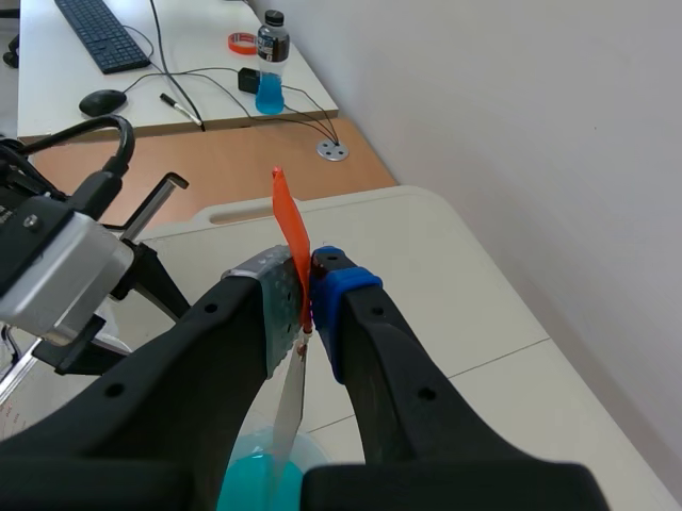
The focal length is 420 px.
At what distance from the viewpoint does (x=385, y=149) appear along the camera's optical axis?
3.119 ft

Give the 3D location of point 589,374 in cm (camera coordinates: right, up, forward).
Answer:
(35.5, -17.7, 60.3)

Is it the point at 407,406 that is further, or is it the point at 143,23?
the point at 143,23

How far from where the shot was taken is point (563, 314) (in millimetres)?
621

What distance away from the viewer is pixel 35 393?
0.34 metres

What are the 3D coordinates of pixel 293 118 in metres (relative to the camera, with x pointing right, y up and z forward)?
(-0.131, 0.328, 1.014)

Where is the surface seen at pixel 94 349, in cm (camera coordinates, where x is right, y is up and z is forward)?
(-12.4, -4.7, 20.3)

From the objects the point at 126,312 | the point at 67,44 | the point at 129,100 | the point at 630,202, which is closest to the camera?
the point at 126,312

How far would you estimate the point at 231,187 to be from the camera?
2.721ft

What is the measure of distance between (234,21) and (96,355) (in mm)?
1301

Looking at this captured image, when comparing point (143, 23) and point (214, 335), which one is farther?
point (143, 23)

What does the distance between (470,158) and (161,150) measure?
615 mm

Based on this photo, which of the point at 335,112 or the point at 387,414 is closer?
the point at 387,414

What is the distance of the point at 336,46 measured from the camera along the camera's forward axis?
1039mm

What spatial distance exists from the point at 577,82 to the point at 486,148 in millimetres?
178

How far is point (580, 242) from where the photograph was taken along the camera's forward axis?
56.8 cm

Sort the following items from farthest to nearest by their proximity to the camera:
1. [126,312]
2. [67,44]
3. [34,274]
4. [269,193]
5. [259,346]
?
[67,44], [269,193], [126,312], [34,274], [259,346]

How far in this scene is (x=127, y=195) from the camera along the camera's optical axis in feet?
2.51

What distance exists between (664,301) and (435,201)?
0.30 m

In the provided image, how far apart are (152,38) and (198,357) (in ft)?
4.19

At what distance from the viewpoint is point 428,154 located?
0.82 metres

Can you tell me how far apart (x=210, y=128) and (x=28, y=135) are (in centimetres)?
34.6

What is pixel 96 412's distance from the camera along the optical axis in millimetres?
59
